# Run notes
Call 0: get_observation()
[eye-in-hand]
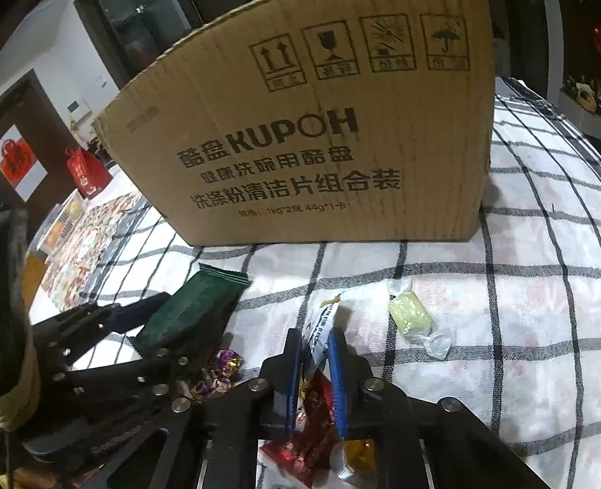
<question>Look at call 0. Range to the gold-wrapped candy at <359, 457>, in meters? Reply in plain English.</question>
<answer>Around 0.084 meters.</answer>
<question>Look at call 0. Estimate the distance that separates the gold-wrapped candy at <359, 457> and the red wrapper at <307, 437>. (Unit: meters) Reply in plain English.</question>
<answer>I get 0.027 meters.</answer>
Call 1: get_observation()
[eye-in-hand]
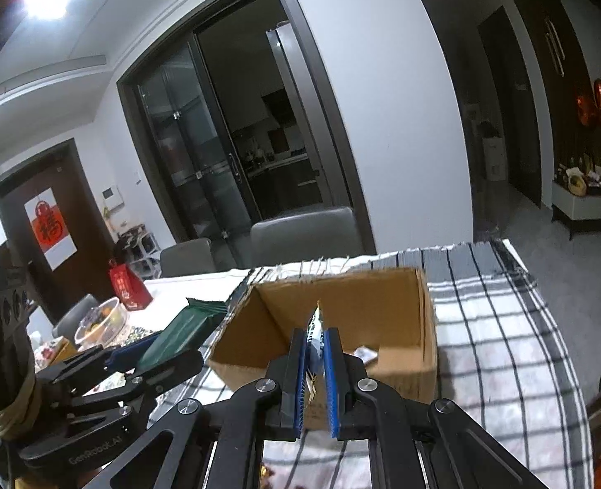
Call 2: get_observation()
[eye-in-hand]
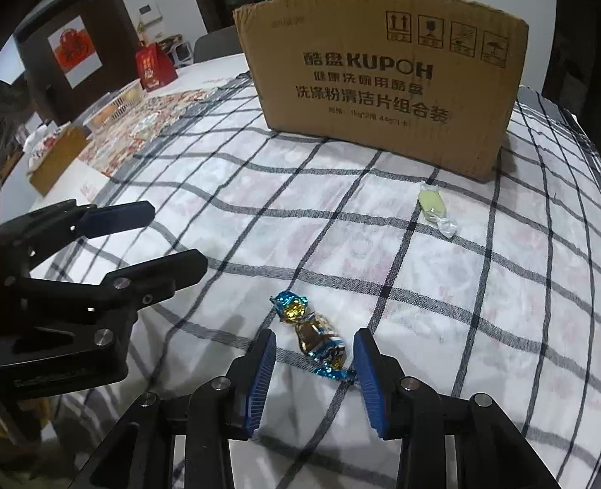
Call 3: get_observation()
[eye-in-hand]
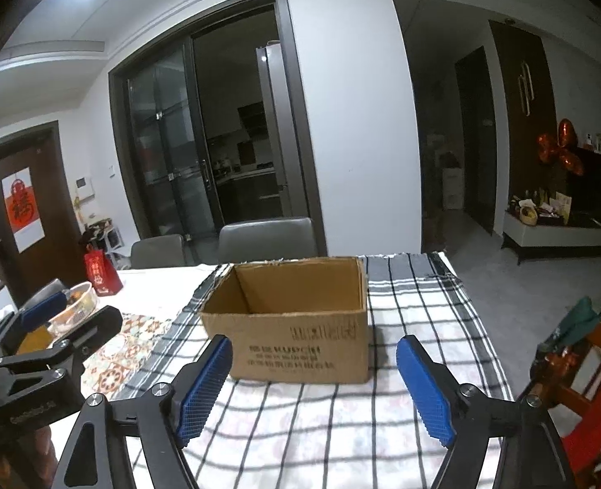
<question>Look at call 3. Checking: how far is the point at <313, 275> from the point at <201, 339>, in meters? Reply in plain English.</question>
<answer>Close to 0.293 meters.</answer>
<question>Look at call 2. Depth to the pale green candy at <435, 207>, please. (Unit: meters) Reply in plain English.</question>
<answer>Close to 0.163 meters.</answer>
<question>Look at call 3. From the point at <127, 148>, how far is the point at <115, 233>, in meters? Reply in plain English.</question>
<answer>My estimate is 0.767 meters.</answer>
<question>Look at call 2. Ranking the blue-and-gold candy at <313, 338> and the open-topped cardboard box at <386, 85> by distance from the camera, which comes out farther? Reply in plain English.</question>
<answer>I think the open-topped cardboard box.</answer>
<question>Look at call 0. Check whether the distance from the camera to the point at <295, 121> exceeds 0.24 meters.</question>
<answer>No</answer>
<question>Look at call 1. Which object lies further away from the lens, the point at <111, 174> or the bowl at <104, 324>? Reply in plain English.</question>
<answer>Looks like the point at <111, 174>.</answer>
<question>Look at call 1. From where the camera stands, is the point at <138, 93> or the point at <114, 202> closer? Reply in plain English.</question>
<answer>The closer one is the point at <138, 93>.</answer>
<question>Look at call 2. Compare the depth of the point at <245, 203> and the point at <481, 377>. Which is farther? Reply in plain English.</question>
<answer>The point at <245, 203> is more distant.</answer>
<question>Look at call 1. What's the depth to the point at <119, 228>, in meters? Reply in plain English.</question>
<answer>The camera is 1.964 meters from the point at <119, 228>.</answer>
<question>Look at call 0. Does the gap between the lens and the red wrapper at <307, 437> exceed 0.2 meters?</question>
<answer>No</answer>
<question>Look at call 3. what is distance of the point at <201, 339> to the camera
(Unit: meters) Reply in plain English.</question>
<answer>Its depth is about 0.504 meters.</answer>
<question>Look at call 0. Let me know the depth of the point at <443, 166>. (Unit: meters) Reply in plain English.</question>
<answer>Depth: 0.102 meters.</answer>
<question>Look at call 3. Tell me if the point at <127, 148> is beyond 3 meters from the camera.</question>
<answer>No</answer>
